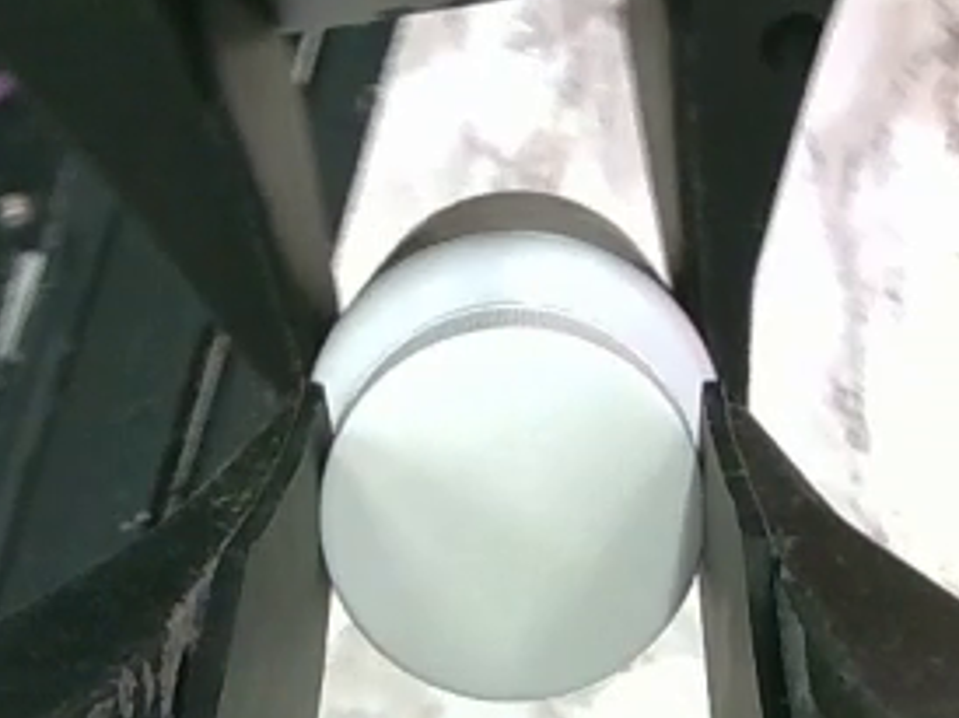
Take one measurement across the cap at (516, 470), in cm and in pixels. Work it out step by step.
Actual size: about 4.9 cm
Edge pixels: (511, 234), (522, 703)
Size in pixels = sqrt((522 - 511)^2 + (703 - 234)^2) = 469 px
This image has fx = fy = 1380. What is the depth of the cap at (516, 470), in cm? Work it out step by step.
Distance from the camera = focal length * actual size / size in pixels = 1380 * 4.9 / 469 = 14.4 cm
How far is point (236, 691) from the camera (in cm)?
8.0
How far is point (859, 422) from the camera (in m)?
0.41
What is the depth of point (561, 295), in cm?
14.5
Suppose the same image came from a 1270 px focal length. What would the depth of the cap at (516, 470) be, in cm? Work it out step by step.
Distance from the camera = focal length * actual size / size in pixels = 1270 * 4.9 / 469 = 13.3 cm
